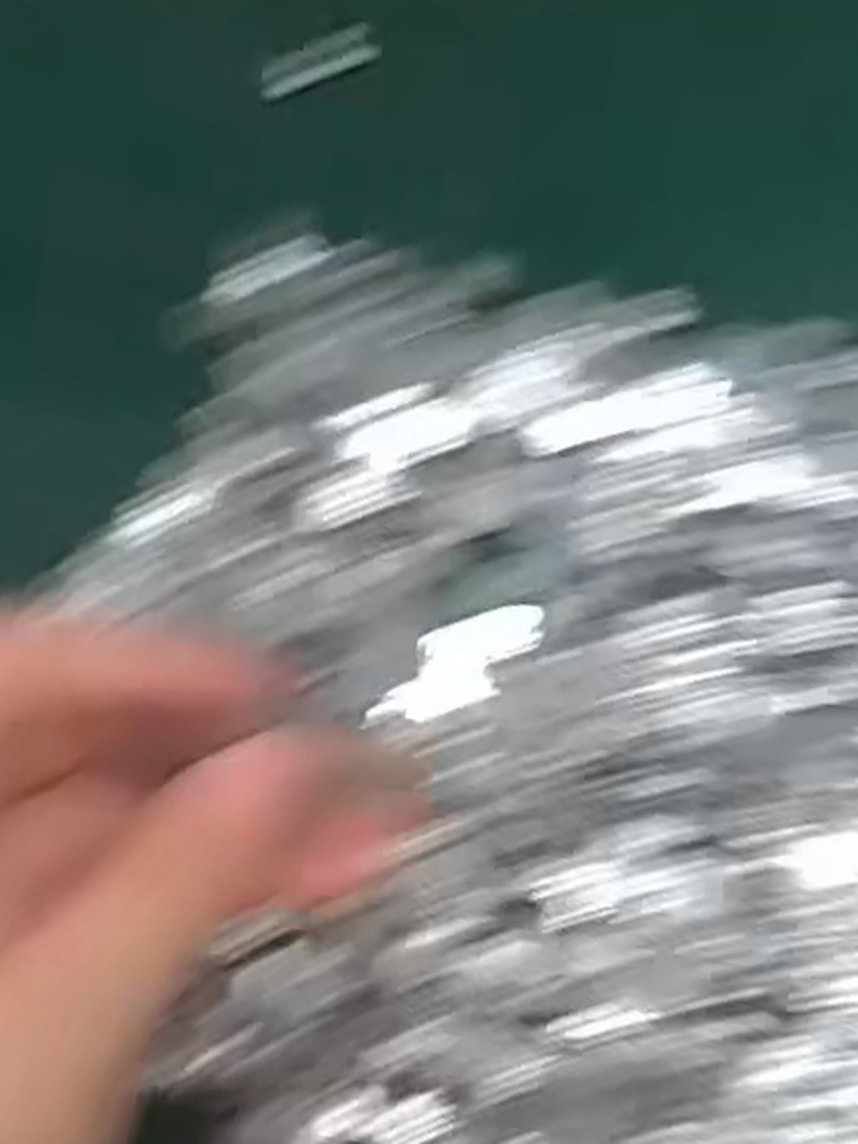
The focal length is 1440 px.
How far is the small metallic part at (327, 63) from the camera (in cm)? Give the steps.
Edge pixels: (258, 87), (378, 39)
Actual size: about 3.1 cm
Size in the image = sqrt((378 - 258)^2 + (87 - 39)^2) = 129 px
Distance = focal length * actual size / size in the image = 1440 * 3.1 / 129 = 34.6 cm
